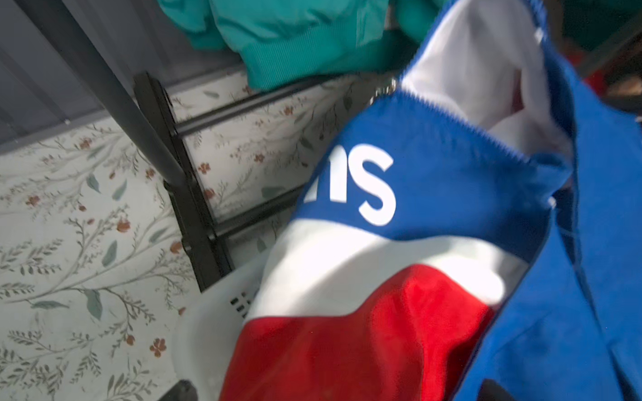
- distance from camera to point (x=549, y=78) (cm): 17.1
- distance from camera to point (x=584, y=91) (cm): 16.1
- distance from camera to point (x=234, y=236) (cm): 37.2
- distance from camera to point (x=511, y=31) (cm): 17.9
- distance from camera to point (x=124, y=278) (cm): 35.2
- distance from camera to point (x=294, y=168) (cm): 42.2
